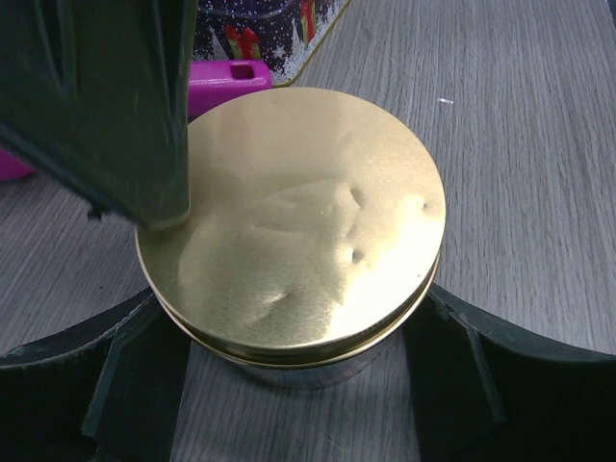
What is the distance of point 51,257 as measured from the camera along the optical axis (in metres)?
0.177

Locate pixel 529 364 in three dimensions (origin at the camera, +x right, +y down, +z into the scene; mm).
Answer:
(36, 21, 61)

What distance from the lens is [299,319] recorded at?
8.2 cm

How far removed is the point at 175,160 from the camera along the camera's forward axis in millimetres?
85

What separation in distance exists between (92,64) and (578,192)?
193 mm

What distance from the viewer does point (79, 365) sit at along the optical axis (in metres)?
0.065

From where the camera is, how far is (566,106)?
7.82 inches

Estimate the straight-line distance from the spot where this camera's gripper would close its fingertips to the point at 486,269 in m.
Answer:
0.077

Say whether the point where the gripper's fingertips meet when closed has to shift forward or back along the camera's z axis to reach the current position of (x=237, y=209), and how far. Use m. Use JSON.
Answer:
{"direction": "back", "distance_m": 0.053}

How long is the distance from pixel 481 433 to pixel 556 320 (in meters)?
0.089

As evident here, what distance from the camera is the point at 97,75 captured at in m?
0.066

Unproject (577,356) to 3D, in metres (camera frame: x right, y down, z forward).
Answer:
(0.046, 0.021, 0.064)

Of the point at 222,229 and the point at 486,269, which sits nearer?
the point at 222,229

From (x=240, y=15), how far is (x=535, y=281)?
18.5 cm

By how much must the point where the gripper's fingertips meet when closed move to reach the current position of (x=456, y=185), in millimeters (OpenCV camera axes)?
(73, -41, 29)

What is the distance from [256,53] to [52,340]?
17.5 centimetres

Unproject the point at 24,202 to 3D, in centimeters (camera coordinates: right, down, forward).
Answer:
(-15.0, -1.6, 19.7)

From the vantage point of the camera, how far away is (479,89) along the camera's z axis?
0.691 feet

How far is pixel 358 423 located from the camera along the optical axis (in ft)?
0.428

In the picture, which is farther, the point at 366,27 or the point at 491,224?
the point at 366,27

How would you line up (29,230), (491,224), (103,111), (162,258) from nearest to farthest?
(103,111)
(162,258)
(491,224)
(29,230)

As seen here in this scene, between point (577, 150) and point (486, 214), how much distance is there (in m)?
0.063

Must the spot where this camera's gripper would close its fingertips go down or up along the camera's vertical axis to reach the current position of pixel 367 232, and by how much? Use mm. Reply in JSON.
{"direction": "up", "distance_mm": 18}

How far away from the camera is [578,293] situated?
0.147 metres

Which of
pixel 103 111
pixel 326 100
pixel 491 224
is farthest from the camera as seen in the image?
pixel 491 224

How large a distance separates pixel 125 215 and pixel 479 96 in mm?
198

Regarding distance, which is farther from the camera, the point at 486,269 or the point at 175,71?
the point at 486,269
